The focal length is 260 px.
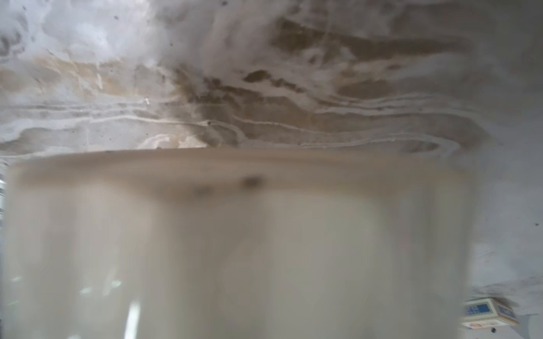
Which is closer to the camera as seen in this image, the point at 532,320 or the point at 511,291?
the point at 511,291

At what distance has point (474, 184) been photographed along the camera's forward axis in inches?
6.35

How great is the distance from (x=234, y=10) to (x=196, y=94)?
0.035 meters

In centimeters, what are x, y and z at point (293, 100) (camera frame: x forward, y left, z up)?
(10.9, -0.8, 2.7)

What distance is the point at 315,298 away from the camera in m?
0.096

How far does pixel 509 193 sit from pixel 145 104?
0.661 feet

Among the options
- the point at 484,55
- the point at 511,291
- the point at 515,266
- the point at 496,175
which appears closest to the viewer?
the point at 484,55

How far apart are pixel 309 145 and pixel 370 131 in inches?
1.06

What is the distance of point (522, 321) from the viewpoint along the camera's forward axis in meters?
0.444

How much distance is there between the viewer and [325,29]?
8.9 centimetres

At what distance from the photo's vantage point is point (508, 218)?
0.191 m

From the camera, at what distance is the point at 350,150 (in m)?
0.135

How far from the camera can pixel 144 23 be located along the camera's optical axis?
0.081 metres

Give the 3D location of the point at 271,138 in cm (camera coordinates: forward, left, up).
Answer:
(12.4, 0.1, 1.4)

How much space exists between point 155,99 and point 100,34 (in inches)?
1.15

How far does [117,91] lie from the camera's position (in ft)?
0.325

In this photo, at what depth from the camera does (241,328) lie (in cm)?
8.3

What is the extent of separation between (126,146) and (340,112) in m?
0.104

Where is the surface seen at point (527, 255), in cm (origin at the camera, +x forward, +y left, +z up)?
(24.0, -19.8, -6.3)

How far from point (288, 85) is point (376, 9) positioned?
3.5cm

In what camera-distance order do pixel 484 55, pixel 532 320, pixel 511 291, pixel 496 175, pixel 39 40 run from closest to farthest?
pixel 39 40, pixel 484 55, pixel 496 175, pixel 511 291, pixel 532 320

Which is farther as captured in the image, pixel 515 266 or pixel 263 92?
pixel 515 266

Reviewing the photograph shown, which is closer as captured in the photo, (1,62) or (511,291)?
(1,62)
